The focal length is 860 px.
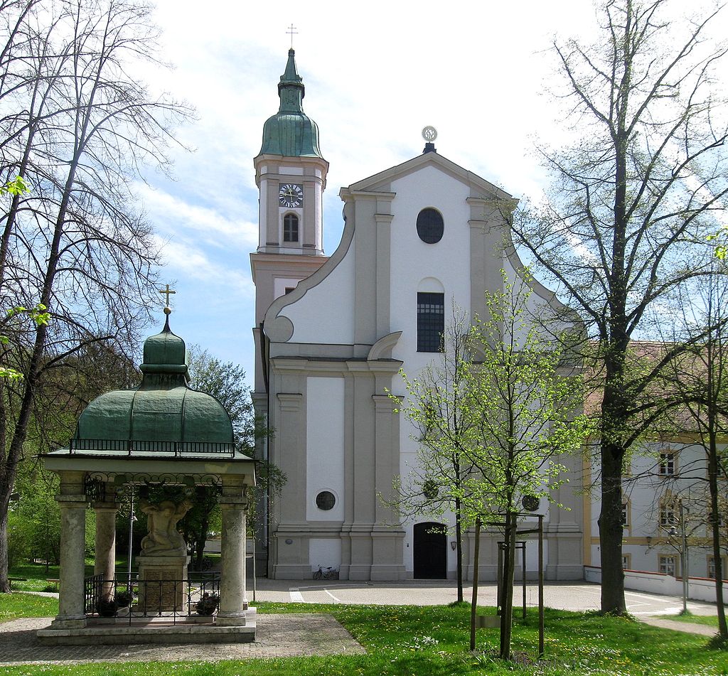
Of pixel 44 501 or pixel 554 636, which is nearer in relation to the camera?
pixel 554 636

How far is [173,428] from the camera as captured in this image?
14.2 metres

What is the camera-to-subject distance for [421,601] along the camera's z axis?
80.1 feet

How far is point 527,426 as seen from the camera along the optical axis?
42.7 feet

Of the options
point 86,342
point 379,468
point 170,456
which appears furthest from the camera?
point 379,468

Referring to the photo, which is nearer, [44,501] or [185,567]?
[185,567]

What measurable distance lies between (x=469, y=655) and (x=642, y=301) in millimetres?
9701

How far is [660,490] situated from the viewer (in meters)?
32.4

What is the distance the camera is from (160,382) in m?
15.2

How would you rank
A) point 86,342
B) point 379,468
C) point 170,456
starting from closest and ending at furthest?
point 170,456 < point 86,342 < point 379,468

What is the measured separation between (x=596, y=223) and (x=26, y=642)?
1480 centimetres

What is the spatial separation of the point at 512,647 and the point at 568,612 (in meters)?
7.02

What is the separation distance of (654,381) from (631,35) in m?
8.14

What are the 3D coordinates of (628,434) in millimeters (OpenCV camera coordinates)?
(5781, 2111, 18672)

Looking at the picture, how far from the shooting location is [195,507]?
33219 mm

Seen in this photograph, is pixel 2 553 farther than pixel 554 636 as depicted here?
Yes

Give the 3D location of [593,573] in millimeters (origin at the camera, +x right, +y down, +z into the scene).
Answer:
(8663, 8890, 32219)

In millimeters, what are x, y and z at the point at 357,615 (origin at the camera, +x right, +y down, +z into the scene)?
(-143, 5885, 18156)

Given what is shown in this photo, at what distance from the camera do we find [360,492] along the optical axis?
31.8 metres

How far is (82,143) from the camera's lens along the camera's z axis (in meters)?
19.4

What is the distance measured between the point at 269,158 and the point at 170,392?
3184cm

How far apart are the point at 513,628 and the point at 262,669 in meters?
6.37

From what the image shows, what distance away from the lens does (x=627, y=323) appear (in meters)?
19.7
